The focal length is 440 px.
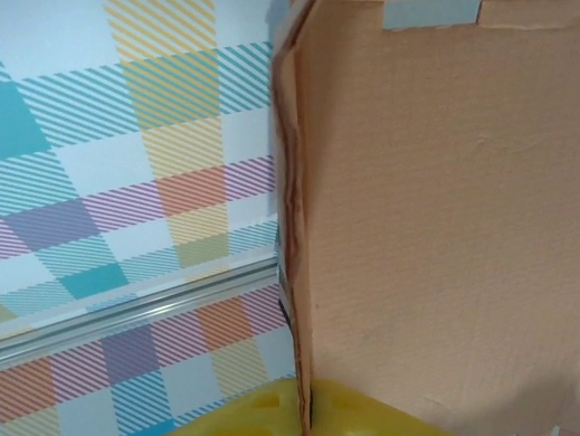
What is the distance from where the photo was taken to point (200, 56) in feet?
1.377

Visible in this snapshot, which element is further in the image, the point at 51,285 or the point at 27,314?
the point at 27,314

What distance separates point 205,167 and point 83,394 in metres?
0.475

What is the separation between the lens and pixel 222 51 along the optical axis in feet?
1.388

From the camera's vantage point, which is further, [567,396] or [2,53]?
[2,53]

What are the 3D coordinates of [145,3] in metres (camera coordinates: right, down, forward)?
(-0.115, -0.171, 0.359)

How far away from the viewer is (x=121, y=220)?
59.1cm

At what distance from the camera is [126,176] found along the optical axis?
52.3 centimetres

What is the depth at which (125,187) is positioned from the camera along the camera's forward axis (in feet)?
1.765

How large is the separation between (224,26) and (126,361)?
61.1 centimetres

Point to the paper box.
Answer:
(458, 191)

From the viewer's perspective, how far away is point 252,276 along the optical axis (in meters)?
0.860

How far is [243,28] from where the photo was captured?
409mm

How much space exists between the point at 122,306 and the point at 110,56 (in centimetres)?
52.7

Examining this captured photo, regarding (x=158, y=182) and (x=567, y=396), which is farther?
(x=158, y=182)

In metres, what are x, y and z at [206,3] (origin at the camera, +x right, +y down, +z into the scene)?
(-0.070, -0.180, 0.377)

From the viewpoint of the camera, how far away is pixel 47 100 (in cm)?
40.2

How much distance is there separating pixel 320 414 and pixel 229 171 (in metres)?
0.525
